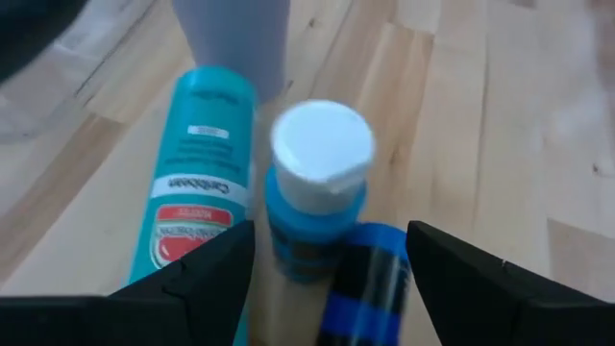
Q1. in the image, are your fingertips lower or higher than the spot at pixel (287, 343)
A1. higher

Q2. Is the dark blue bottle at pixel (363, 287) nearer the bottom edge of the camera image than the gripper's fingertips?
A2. yes

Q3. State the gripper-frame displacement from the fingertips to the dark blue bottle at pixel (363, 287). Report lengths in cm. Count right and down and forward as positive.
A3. [1.2, 3.2, 0.8]

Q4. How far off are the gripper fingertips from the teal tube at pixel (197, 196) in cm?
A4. 5.9

